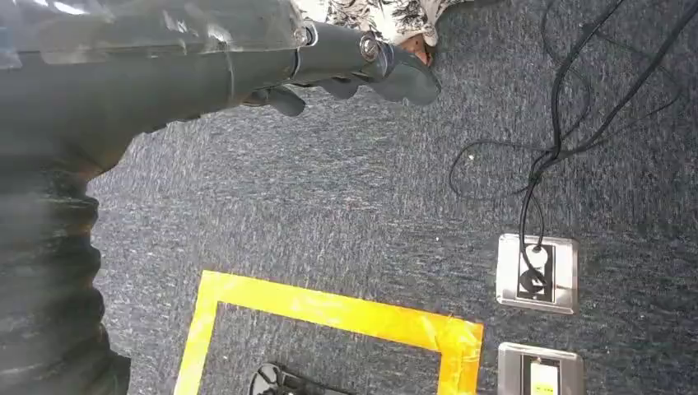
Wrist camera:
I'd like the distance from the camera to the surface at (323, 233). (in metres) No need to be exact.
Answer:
about 0.69 m
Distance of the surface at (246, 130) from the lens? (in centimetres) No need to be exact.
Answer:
about 82 cm
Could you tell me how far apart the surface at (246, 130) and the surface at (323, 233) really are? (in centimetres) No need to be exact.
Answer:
about 33 cm
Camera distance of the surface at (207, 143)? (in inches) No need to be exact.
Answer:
about 34 in
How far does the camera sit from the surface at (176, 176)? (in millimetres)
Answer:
about 872 mm
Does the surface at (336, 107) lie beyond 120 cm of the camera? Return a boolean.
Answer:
false
